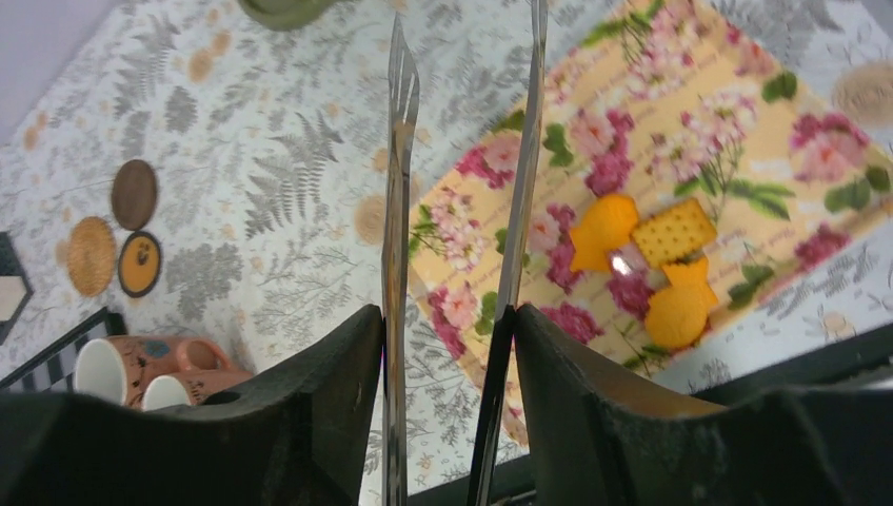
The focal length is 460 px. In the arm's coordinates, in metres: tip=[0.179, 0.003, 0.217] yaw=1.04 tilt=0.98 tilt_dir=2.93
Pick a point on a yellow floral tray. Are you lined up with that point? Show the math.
Yellow floral tray: at (683, 120)
Spot straight below the gripper: (571, 292)
Error right in the image: about 0.079 m
Error up in the image: about 0.118 m
Image right, in the arm's axes = (cos(yaw), sin(yaw)) = (cos(1.04), sin(1.04)) = (0.506, 0.862)
Image up, in the arm's axes = (-sin(yaw), cos(yaw)) = (-0.862, 0.506)
Move = error right * image right + error up * image up = 0.079 * (0.506, 0.862) + 0.118 * (-0.862, 0.506) = (-0.062, 0.128) m
Target = tip + move = (0.179, 0.003) + (-0.062, 0.128) = (0.117, 0.131) m
Length of the move = sqrt((-0.062)^2 + 0.128^2) = 0.142 m
Lined up (within 0.02 m)? 0.142 >= 0.02, so no
